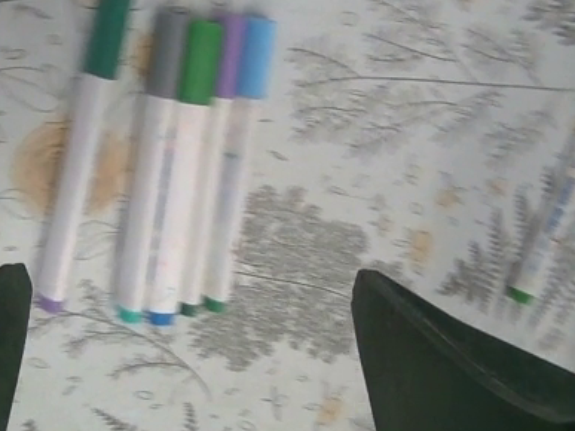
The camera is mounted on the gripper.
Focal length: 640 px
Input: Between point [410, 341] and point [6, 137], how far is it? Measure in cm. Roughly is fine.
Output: About 17 cm.
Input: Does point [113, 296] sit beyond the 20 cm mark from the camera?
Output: Yes
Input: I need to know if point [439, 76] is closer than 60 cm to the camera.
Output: Yes
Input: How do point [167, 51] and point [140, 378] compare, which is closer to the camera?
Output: Point [167, 51].
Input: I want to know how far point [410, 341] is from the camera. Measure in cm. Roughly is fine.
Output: Estimated at 11 cm.
